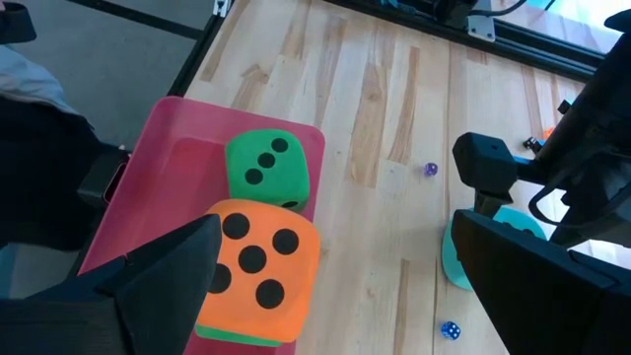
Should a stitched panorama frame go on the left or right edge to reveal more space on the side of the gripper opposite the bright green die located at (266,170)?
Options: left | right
right
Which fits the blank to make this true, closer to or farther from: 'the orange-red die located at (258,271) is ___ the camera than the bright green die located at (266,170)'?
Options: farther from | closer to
closer to
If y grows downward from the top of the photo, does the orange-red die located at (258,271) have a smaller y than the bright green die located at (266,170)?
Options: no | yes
no
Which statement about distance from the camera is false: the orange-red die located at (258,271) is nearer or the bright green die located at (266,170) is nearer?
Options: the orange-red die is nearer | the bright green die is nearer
the bright green die is nearer
